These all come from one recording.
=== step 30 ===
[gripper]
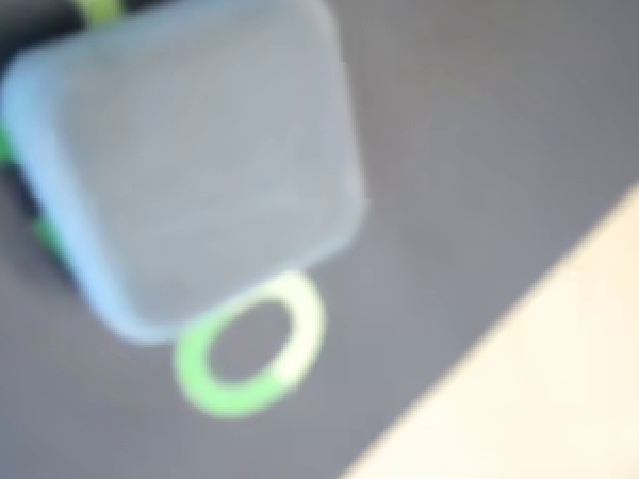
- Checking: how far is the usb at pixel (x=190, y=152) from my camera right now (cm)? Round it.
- 12cm
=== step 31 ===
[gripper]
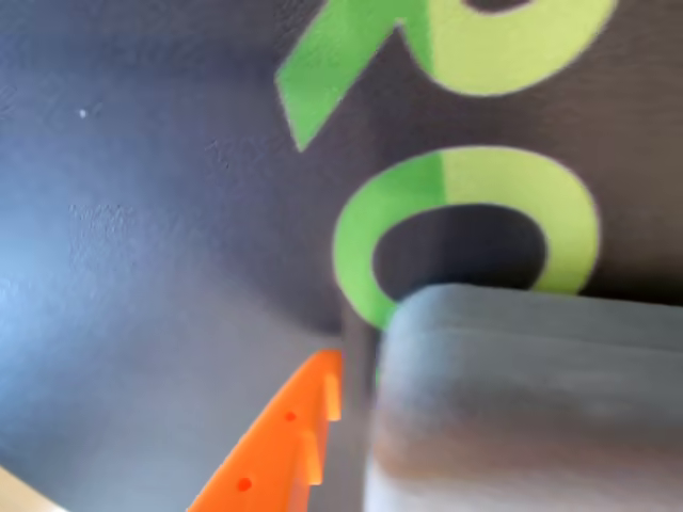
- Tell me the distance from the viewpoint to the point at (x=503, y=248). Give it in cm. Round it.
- 10cm
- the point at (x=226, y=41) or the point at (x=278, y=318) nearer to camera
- the point at (x=226, y=41)
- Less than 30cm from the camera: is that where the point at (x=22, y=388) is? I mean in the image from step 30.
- yes
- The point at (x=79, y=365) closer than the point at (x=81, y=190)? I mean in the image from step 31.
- no
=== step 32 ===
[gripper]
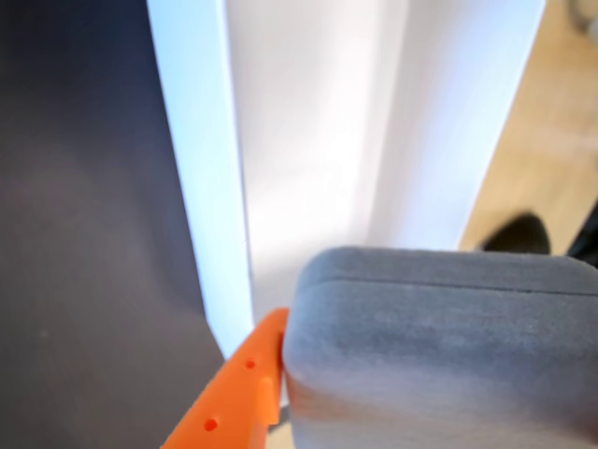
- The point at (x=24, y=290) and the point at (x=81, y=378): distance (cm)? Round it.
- 13cm
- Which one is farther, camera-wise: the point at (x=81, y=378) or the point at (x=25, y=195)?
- the point at (x=81, y=378)
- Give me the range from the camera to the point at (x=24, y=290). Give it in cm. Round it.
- 20cm
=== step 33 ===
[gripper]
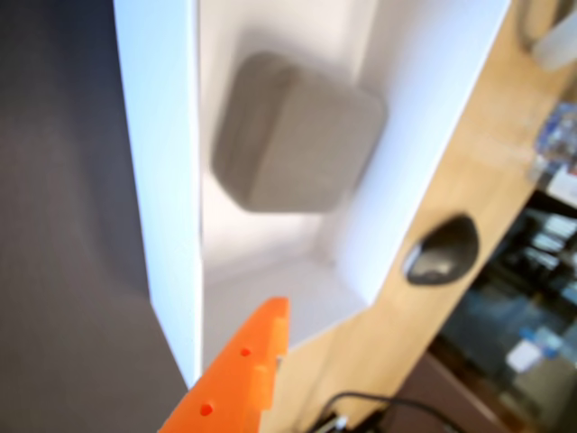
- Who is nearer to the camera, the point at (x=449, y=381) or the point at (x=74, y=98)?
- the point at (x=74, y=98)
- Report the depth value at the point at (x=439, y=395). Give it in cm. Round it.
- 112cm
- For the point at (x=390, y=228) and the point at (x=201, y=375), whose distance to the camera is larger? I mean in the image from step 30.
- the point at (x=390, y=228)
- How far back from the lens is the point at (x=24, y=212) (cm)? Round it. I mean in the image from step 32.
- 18cm
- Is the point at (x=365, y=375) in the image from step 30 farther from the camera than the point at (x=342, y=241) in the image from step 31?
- yes
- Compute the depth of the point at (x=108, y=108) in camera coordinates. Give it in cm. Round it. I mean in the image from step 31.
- 10cm
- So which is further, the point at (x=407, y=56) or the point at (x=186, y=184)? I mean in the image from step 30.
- the point at (x=407, y=56)
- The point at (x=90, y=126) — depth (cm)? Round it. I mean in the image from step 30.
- 11cm
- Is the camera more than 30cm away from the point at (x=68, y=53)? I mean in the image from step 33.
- no
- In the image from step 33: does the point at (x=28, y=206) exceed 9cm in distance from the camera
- yes
